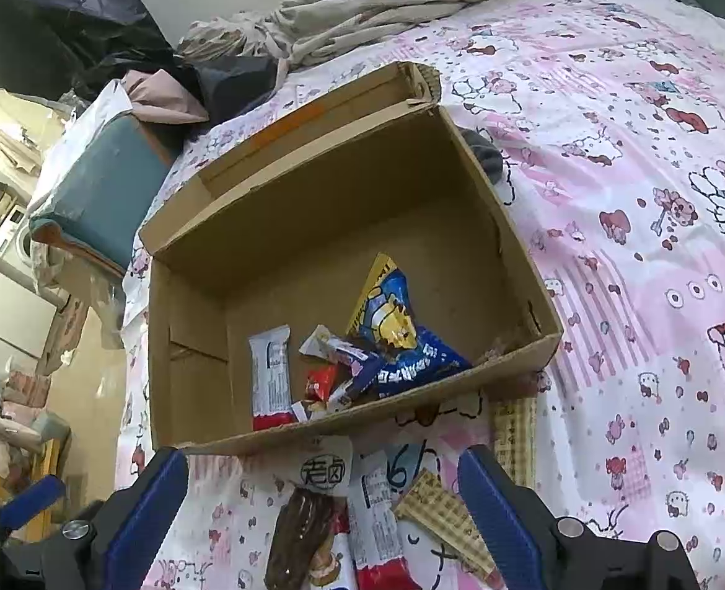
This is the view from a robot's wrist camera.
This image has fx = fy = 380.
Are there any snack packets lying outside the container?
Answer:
Yes, several in front.
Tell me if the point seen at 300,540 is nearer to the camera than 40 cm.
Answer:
yes
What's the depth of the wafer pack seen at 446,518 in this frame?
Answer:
21.1 cm
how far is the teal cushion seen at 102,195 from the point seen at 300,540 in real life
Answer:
69.2 cm
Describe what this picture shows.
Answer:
An open cardboard box holding a few wrapped snacks sits on a pink and white patterned cloth, with more snacks in front of it near two dark gripper fingers.
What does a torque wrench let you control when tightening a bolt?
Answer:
How much torque is applied.
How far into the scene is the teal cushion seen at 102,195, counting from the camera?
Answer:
59.4 cm
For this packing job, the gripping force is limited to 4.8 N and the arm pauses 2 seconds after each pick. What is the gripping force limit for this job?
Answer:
The gripping force is limited to 4.8 N.
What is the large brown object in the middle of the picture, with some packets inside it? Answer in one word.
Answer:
Box
